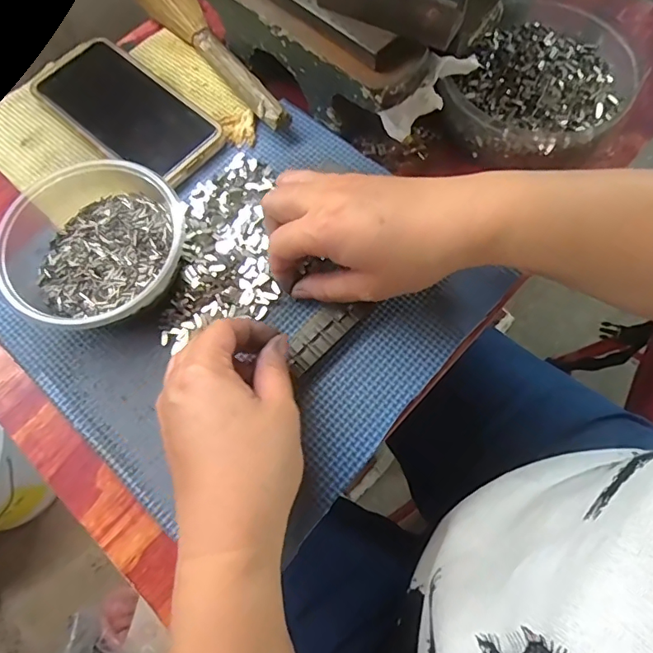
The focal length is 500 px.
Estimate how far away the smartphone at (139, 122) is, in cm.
38.7
